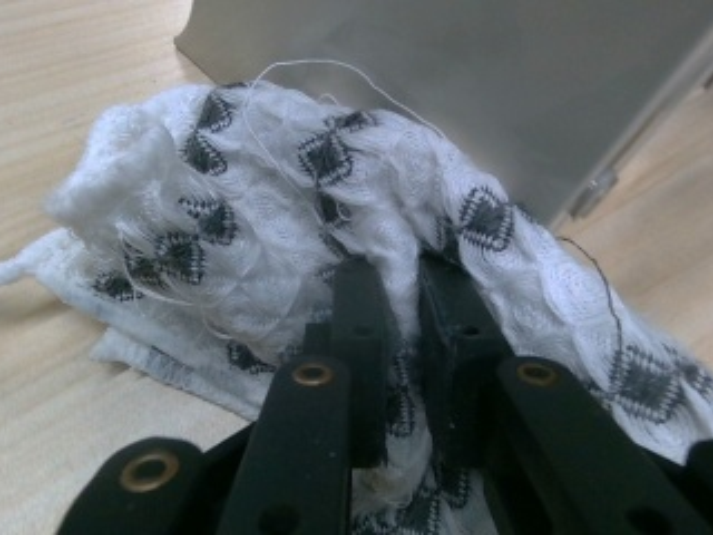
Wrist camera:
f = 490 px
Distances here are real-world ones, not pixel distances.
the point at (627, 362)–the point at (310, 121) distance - 7 cm
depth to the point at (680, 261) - 15 cm
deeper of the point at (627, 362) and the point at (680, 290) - the point at (680, 290)
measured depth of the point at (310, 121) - 10 cm
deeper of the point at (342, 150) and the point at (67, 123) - the point at (67, 123)
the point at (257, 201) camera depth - 10 cm
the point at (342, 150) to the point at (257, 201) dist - 2 cm
